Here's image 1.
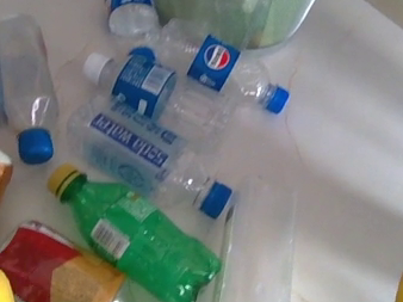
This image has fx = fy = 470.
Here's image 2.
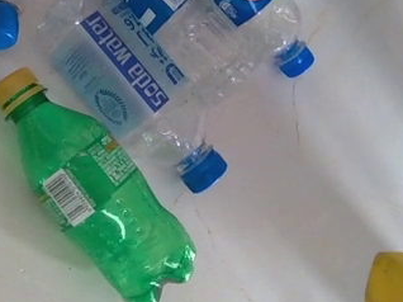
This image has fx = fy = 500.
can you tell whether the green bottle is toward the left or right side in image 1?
left

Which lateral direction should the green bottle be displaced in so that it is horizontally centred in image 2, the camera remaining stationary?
right

